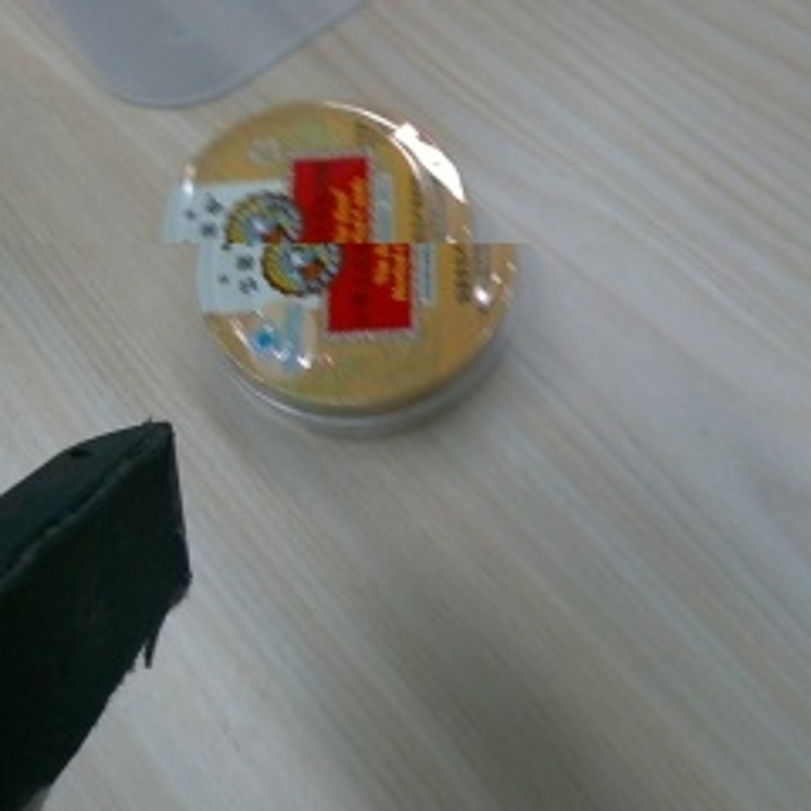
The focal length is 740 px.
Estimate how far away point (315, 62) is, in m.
0.213
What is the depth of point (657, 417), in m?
0.174
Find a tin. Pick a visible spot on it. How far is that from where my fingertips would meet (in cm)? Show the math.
Where the fingertips would meet: pixel (530, 448), depth ≈ 11.2 cm
Tin: pixel (342, 285), depth ≈ 16.2 cm
Ahead = object depth - fingertip depth = 16.2 - 11.2 = 5.0 cm
Right of the fingertips ≈ -3.7 cm
Down from the fingertips ≈ -3.3 cm
Straight-line distance = sqrt(ahead^2 + right^2 + down^2) = sqrt(5.0^2 + (-3.7)^2 + (-3.3)^2) = 7.0 cm
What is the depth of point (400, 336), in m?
0.160
